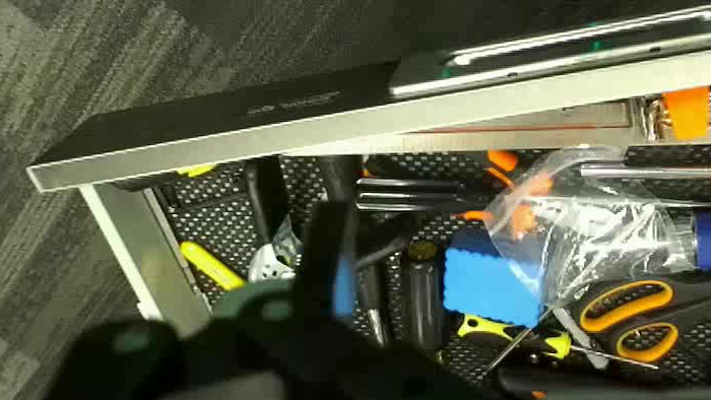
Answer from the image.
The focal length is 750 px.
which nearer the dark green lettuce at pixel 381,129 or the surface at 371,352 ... no dark green lettuce in view
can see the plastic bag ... yes
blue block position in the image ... 490,279
